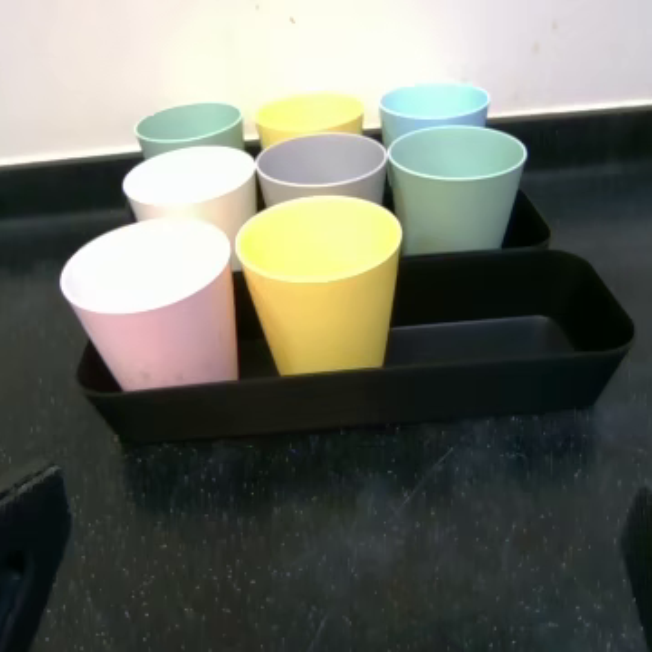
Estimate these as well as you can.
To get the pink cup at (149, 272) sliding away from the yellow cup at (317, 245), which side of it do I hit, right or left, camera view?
Right.

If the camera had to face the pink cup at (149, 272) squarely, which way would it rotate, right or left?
Left.

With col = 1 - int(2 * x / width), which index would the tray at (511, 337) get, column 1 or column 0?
Column 0.

